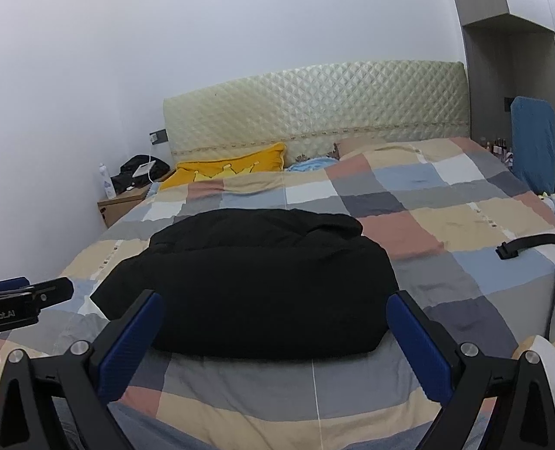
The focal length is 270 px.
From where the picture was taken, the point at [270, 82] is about 1268 mm away.
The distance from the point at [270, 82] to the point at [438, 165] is 935 mm.
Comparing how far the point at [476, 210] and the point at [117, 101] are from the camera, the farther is the point at [117, 101].
